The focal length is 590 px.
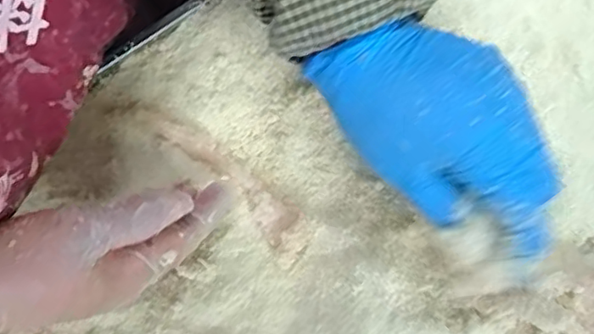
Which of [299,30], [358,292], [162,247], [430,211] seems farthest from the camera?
[358,292]

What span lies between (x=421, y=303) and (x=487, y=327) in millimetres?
43

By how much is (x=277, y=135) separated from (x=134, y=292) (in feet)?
0.481

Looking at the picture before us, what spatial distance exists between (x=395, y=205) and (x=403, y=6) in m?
0.154

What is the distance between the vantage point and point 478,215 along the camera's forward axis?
29.7cm

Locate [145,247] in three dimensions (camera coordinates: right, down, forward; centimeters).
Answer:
(-8.5, 4.6, 33.3)

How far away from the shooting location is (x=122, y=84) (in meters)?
0.410

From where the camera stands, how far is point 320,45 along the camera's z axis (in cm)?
28.1

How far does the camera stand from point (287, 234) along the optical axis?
396 millimetres

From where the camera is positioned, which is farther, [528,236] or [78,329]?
[78,329]

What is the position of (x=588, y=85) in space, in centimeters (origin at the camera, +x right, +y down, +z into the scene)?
(19.4, -5.4, 39.4)

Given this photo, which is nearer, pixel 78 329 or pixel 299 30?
pixel 299 30

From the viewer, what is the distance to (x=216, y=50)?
40.9 cm

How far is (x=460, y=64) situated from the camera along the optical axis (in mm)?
288

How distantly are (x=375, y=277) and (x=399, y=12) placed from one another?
0.180m

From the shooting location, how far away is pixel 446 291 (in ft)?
1.254

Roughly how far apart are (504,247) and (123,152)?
0.850 feet

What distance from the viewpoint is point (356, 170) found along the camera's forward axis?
0.408 metres

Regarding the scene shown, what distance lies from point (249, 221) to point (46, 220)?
15.6 cm

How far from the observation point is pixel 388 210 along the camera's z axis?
15.66 inches

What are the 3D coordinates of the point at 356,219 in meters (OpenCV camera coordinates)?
(0.041, 0.037, 0.408)

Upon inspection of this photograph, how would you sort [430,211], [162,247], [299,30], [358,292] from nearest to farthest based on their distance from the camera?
1. [299,30]
2. [430,211]
3. [162,247]
4. [358,292]
